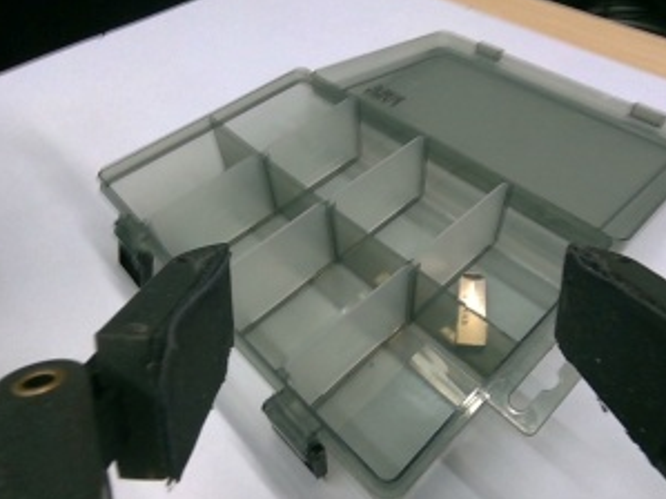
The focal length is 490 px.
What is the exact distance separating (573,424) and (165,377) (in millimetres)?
170

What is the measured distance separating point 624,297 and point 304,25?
38.9 centimetres

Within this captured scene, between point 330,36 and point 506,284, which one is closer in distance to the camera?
point 506,284

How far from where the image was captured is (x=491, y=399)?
152 mm

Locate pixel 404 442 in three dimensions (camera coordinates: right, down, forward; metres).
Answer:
(0.027, 0.073, 0.182)

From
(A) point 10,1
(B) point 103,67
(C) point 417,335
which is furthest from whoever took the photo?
(A) point 10,1

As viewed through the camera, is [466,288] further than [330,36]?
No

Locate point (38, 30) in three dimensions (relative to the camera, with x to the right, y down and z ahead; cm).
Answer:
(-43.0, -32.2, 72.0)

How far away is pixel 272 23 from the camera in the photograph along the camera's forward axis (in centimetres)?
41.2

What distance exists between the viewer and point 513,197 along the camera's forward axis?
212 millimetres

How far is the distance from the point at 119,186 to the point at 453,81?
22.0 centimetres

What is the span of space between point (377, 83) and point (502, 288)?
166mm

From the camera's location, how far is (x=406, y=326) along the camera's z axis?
0.212 metres

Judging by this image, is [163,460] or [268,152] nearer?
[163,460]

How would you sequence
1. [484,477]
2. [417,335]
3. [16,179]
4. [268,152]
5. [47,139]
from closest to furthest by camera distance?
[484,477], [417,335], [268,152], [16,179], [47,139]

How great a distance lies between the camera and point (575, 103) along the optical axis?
303mm

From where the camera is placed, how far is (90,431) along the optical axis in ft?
0.179

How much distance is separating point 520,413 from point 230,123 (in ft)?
0.659

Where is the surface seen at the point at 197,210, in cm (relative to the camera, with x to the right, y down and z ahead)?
(-6.3, -1.8, 22.8)

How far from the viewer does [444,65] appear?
13.18 inches

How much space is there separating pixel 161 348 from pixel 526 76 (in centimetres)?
33.1

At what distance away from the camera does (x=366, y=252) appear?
0.688 feet

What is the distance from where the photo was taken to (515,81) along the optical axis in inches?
12.74
